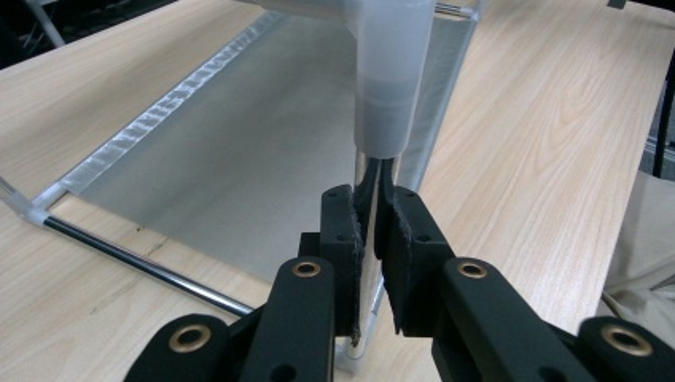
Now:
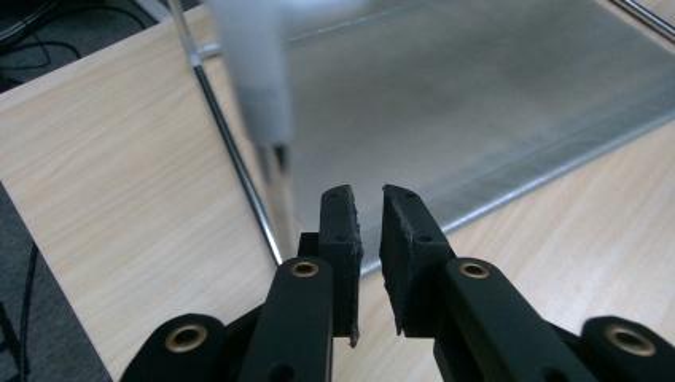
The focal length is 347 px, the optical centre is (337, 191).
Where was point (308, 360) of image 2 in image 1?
on the gripper
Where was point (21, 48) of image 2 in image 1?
out of view
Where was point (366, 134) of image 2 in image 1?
[217, 116]
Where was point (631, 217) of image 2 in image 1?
[438, 150]
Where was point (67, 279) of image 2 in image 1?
out of view
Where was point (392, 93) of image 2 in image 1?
[244, 84]
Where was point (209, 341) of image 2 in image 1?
on the gripper
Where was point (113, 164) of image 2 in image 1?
out of view
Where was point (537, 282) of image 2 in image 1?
hidden
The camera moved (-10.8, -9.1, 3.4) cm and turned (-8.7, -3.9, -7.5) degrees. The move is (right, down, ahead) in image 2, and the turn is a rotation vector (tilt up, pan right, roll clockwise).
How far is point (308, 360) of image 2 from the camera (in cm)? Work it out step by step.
In image 1: it moves with the camera, so can't triangulate
Depth by eye ~ 5.0 cm
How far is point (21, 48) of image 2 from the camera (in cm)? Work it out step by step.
In image 1: out of view, so can't triangulate
Depth by eye ~ 143.1 cm
